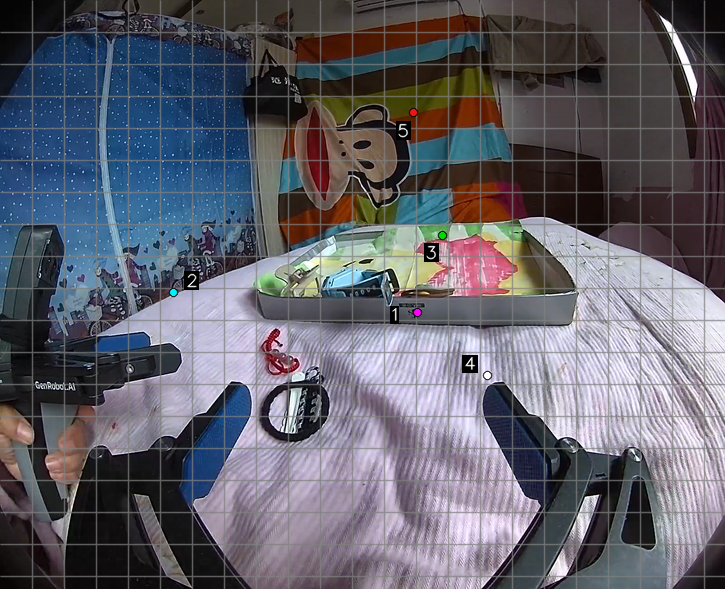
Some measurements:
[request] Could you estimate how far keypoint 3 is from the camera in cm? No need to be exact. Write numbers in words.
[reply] Forty-four centimetres
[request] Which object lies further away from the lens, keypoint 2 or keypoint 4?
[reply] Keypoint 2
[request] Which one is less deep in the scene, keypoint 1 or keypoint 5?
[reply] Keypoint 1
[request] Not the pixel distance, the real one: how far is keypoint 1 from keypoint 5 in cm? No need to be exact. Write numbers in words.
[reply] One hundred fifty-eight centimetres
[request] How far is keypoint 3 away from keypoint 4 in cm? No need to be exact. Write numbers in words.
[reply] Thirty-one centimetres
